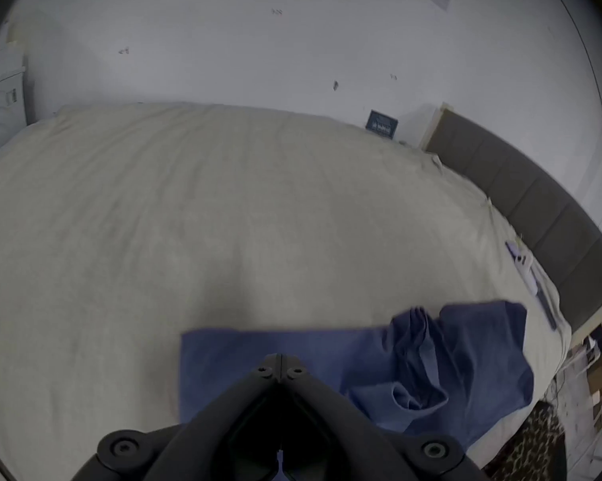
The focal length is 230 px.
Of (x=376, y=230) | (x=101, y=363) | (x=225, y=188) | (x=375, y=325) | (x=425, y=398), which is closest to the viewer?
(x=101, y=363)

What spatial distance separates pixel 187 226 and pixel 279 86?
36.37 inches

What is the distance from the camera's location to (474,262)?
0.382 meters

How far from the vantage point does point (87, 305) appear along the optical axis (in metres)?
0.131

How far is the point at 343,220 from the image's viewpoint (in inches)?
13.07

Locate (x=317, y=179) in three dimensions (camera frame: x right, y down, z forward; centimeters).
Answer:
(3.1, -11.2, 40.5)

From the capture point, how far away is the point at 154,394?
109mm

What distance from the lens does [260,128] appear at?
22.22 inches

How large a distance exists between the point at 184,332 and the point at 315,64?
110.1 centimetres

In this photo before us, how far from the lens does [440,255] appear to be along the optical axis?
35.2 centimetres

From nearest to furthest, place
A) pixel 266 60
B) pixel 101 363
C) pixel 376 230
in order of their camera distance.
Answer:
1. pixel 101 363
2. pixel 376 230
3. pixel 266 60

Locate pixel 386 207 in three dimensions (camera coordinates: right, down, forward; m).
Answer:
(0.164, -0.065, 0.411)

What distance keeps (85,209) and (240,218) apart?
215mm

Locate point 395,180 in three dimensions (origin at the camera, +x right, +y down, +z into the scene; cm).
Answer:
(24.5, -15.8, 54.2)

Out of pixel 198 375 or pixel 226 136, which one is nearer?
pixel 198 375

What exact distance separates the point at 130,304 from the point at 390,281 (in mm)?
283

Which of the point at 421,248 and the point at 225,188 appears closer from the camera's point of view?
the point at 225,188

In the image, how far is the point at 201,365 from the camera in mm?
132

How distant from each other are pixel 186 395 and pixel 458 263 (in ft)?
1.471

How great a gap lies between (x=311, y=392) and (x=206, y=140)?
482 millimetres

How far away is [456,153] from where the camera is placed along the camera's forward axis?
87.2 centimetres

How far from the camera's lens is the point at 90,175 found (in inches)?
9.76

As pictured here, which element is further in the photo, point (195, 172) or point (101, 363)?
point (195, 172)
